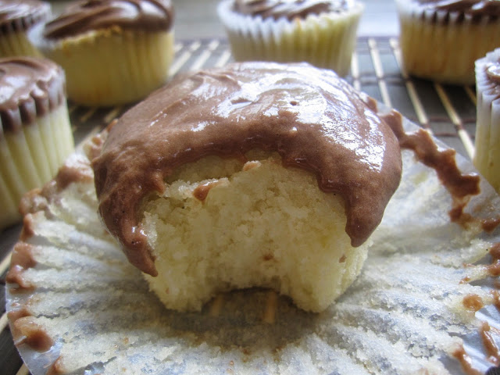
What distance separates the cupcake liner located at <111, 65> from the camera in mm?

276 mm.

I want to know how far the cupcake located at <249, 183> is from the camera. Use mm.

161 mm.

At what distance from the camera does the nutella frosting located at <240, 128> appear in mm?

155 mm.

